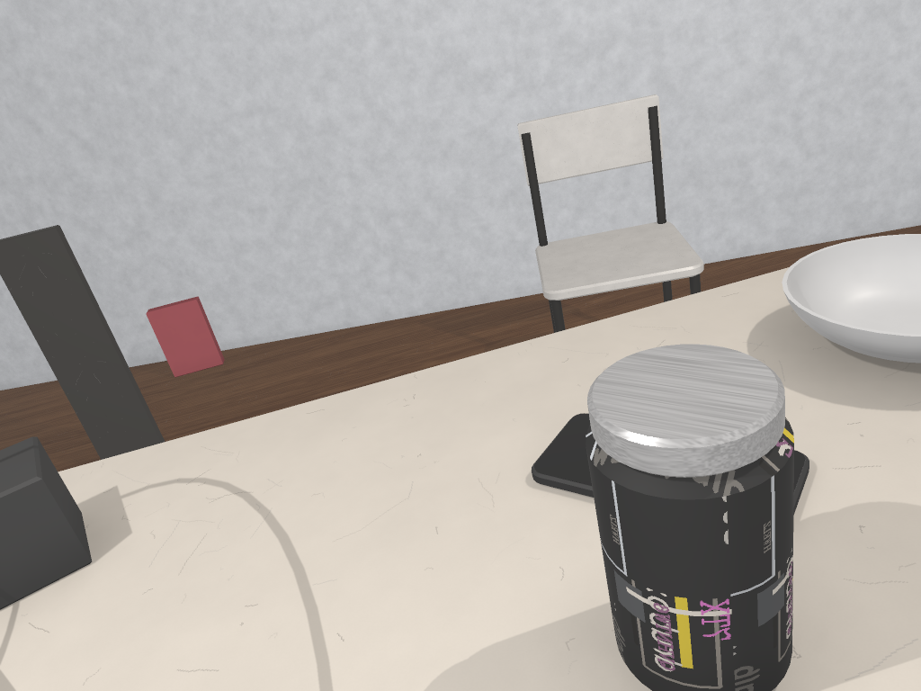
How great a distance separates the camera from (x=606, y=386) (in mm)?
248

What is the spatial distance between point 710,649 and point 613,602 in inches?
1.59

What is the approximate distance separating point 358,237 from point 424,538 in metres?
2.668

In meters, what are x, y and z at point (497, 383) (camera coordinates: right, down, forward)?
(0.029, 0.029, 0.524)

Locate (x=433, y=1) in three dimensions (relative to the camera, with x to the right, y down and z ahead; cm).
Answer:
(-10.1, -127.3, 253.4)

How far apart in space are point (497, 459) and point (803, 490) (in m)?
0.175

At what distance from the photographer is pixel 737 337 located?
51.1 centimetres

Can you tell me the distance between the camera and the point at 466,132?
2744 mm

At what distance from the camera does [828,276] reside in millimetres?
516

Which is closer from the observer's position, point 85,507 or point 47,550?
point 47,550

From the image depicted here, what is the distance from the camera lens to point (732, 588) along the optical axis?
0.232 meters

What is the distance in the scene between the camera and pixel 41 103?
9.021ft

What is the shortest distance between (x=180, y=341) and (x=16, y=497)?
2.785 metres

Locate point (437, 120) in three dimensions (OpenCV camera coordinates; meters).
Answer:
(-0.091, -0.897, 2.726)

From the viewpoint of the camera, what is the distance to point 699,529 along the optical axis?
8.71 inches

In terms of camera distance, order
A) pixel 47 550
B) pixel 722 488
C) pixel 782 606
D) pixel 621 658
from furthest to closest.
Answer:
pixel 47 550
pixel 621 658
pixel 782 606
pixel 722 488

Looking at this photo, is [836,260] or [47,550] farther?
[836,260]

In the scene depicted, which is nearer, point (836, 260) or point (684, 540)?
point (684, 540)

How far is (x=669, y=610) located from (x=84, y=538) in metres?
0.378

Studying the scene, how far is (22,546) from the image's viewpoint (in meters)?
0.406

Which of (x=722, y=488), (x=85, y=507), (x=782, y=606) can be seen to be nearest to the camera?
(x=722, y=488)

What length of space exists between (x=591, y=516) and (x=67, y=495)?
0.345 metres

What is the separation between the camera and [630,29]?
2.554 m
